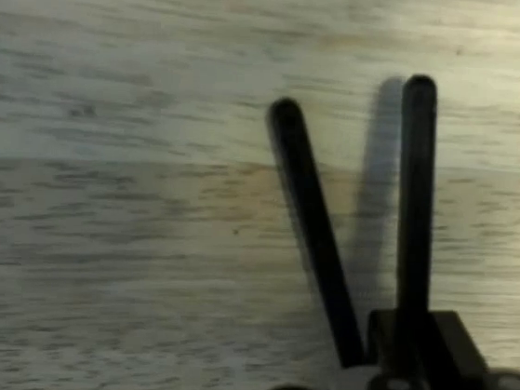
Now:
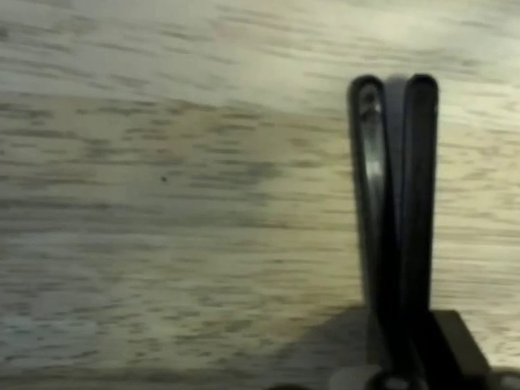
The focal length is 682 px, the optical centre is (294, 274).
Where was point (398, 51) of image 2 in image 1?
[457, 109]
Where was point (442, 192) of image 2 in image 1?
[493, 235]
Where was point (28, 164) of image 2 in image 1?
[115, 223]
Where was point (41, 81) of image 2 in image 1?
[125, 151]
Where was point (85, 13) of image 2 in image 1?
[162, 88]
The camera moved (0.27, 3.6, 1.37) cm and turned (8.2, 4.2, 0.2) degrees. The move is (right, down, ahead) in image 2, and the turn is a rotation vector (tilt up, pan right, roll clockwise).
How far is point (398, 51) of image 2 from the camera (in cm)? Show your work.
Same point in image 1: (457, 109)
Lens distortion: small
With the camera's turn undone = (457, 109) rotated by (-8.2, -4.2, -0.2) degrees = (401, 211)
Shift in y = 211 - 51 = 160 px
Pixels from centre = 211 - 274 = -63 px
Depth = (focal length * move down - pixels from centre * move ahead) / shift = (682 * 3.6 - (-63) * 1.37) / 160 = (2455.2 - (-86.31)) / 160 = 2541.51 / 160 = 15.9 cm
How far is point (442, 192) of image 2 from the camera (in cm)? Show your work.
Same point in image 1: (493, 235)
Lens distortion: small
With the camera's turn undone = (493, 235) rotated by (-8.2, -4.2, -0.2) degrees = (440, 332)
Shift in y = 332 - 192 = 140 px
Pixels from centre = 332 - 274 = 58 px
Depth = (focal length * move down - pixels from centre * move ahead) / shift = (682 * 3.6 - 58 * 1.37) / 140 = (2455.2 - 79.46) / 140 = 2375.74 / 140 = 17.0 cm
